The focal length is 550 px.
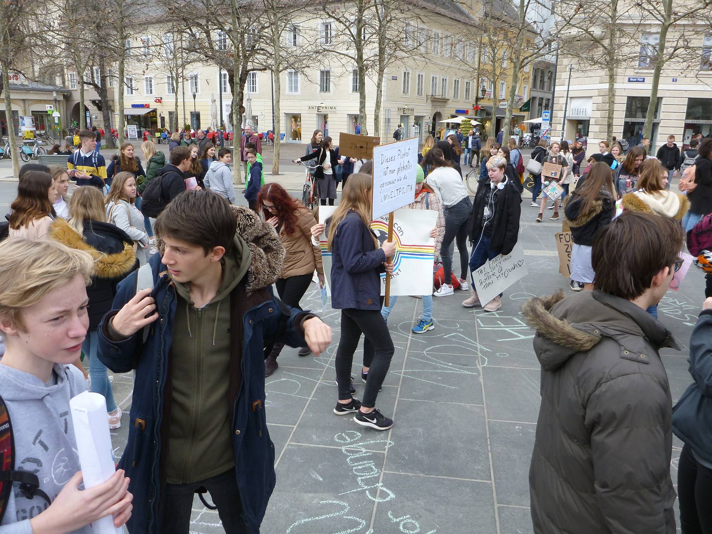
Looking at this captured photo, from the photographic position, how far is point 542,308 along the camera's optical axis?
182 cm

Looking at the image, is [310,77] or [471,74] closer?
[471,74]

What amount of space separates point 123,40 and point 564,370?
2090 centimetres

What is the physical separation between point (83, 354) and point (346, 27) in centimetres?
1636

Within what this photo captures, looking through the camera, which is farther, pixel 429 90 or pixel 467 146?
pixel 429 90

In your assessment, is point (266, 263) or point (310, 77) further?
point (310, 77)

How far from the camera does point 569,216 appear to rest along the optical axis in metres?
5.99

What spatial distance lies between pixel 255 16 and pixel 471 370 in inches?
749

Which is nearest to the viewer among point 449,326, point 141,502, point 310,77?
point 141,502

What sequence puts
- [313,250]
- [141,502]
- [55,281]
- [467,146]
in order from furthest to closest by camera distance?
[467,146] > [313,250] > [141,502] > [55,281]

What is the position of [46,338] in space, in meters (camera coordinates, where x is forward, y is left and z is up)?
(1.42, 0.80, -0.19)

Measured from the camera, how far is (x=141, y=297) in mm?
1922

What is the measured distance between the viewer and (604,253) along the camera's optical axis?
6.00ft

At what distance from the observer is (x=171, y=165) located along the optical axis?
318 inches

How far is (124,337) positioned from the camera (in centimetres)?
188

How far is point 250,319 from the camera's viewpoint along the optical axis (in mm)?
2002

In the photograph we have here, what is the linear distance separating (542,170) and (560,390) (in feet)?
40.9

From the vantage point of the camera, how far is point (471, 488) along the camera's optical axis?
11.0 feet

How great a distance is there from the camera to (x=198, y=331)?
2020mm

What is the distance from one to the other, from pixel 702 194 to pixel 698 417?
676 cm

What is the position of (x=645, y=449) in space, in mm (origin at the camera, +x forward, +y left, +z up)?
(1597, -842, -530)

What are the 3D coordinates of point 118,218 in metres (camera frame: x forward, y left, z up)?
(5.67, 2.45, 0.51)

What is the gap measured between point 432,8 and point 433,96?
15091 mm
